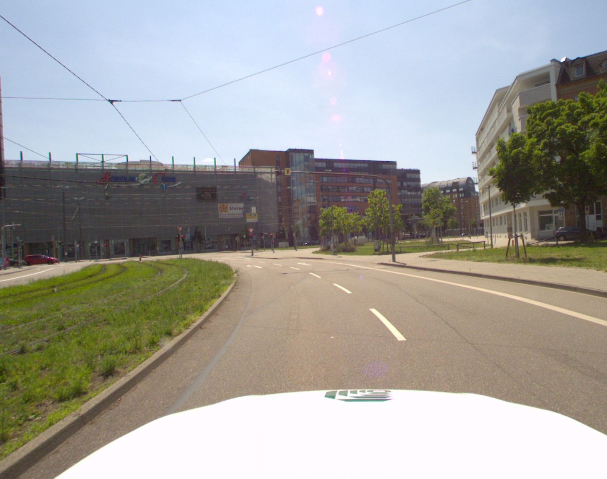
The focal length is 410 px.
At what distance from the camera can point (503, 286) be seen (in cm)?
1159

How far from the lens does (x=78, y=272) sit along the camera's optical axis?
30.2 metres

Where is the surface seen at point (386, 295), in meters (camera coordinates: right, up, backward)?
(2.38, -1.55, -11.17)

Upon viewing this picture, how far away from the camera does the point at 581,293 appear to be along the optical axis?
9162 millimetres

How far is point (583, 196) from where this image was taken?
89.6 ft

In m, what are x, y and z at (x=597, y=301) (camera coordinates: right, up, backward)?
(6.31, -1.32, -8.00)

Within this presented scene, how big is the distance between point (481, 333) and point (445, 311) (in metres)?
2.07

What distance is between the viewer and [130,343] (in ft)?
20.9

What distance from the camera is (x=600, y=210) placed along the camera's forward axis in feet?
124

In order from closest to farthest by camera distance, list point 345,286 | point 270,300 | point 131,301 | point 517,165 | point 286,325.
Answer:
point 286,325
point 270,300
point 131,301
point 345,286
point 517,165

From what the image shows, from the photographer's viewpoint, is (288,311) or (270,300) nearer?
(288,311)

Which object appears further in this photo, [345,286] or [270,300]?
[345,286]

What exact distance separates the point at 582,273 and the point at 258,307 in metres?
9.76

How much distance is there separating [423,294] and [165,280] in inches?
518

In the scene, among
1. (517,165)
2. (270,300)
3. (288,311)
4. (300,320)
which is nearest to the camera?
(300,320)

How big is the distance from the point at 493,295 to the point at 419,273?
26.7 ft

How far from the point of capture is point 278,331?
7.23 metres

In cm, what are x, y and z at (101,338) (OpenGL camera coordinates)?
(-311, -155, -689)

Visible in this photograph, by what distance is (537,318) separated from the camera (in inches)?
274

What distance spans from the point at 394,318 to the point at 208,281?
425 inches

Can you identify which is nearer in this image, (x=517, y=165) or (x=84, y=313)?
(x=84, y=313)

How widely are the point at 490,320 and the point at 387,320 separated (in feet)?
6.11

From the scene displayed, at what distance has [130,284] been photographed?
1815cm
